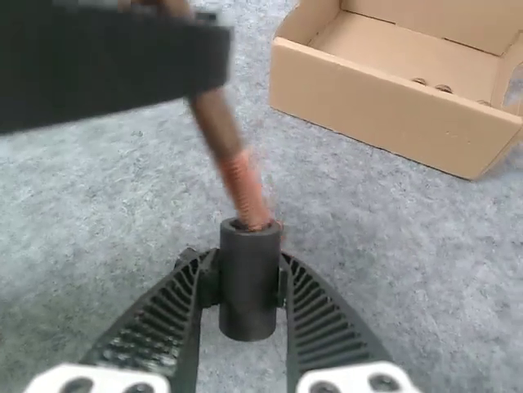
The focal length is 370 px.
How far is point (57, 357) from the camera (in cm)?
22.0
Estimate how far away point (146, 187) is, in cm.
28.4
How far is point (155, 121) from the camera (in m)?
0.32
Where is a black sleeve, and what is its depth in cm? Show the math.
Location: (247, 279)
Edges: (219, 279), (279, 279)
Span in pixels = 279 - 219 = 60 px
True span: about 1.9 cm
Depth = focal length * true span / span in pixels = 370 * 1.9 / 60 = 11.7 cm
